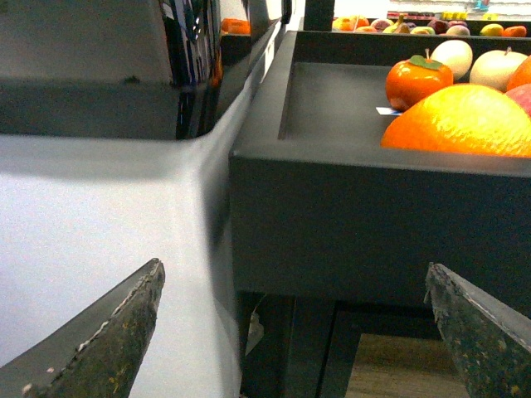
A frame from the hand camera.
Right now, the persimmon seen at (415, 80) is 354 millimetres from the gripper tips.
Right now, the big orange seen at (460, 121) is 149 millimetres from the gripper tips.
